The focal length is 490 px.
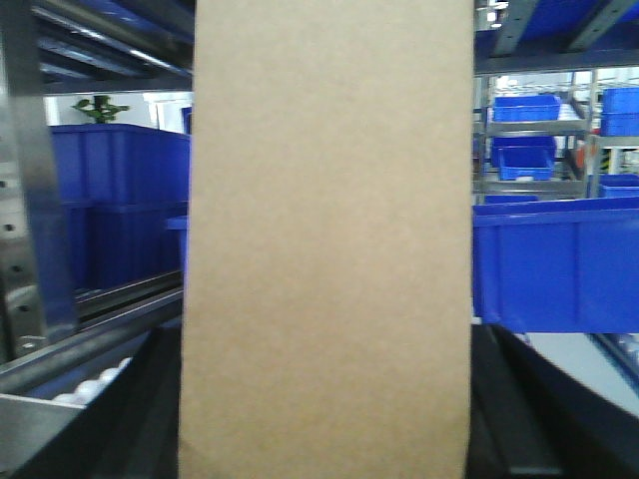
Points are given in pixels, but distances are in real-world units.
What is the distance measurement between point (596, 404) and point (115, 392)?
7.7 centimetres

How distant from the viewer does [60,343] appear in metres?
0.60

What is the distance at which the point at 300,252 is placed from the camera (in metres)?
0.09

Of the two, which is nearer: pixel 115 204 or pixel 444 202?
pixel 444 202

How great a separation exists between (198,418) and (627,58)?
1226 mm

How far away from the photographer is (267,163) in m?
0.09

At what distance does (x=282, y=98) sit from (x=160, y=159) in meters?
0.97

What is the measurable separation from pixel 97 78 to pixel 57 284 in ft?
2.39

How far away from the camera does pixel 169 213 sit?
1.04m

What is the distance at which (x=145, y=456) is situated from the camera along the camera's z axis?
0.07m

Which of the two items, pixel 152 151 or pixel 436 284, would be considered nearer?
pixel 436 284

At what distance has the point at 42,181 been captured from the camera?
1.865ft

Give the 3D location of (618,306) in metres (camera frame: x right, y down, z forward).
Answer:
(0.396, 0.111, 0.658)

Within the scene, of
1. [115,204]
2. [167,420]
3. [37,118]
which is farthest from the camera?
[115,204]

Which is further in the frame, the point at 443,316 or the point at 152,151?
the point at 152,151

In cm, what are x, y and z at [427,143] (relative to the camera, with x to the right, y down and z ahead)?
(1.9, -1.4, 8.5)

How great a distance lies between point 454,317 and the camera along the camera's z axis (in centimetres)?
8.4

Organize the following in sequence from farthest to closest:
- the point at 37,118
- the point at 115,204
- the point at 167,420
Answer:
the point at 115,204
the point at 37,118
the point at 167,420

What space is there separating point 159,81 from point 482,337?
3.835 feet

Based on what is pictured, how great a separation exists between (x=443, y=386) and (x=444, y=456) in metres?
0.01

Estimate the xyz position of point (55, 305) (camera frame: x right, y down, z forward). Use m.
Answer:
(-0.314, 0.099, 0.593)

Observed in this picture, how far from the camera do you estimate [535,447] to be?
74mm

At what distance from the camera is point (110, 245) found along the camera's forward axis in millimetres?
905
